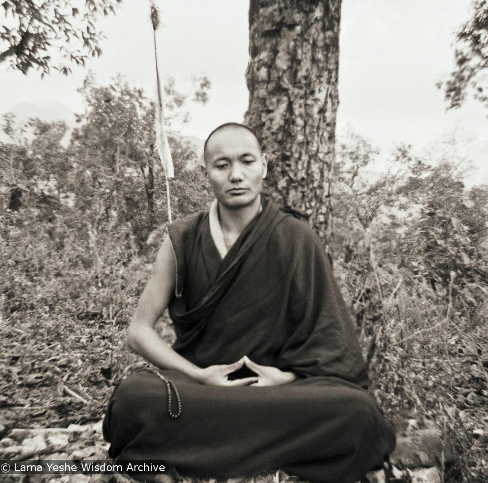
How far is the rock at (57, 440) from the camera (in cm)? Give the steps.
Opposite edges: (46, 440), (69, 440)
Physical span: about 14.5 cm
Span in the image = 69 - 46 = 23 px
Focal length: about 400 px
Depth = focal length * physical span / span in the image = 400 * 14.5 / 23 = 252.2 cm
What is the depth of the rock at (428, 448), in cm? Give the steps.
Opposite edges: (391, 457), (455, 449)
Physical span: about 37.8 cm
Span in the image = sqrt((455 - 391)^2 + (457 - 449)^2) = 64 px
Depth = focal length * physical span / span in the image = 400 * 37.8 / 64 = 236.2 cm
